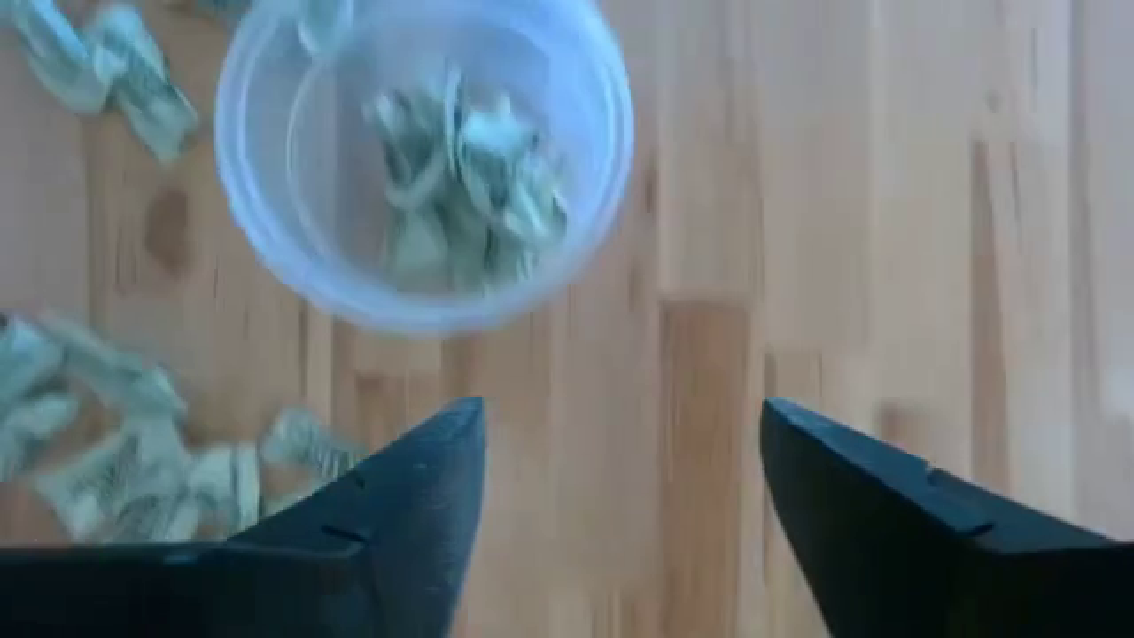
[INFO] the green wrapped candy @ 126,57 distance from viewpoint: 221 mm
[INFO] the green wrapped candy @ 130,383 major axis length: 55 mm
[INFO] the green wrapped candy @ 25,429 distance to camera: 214 mm
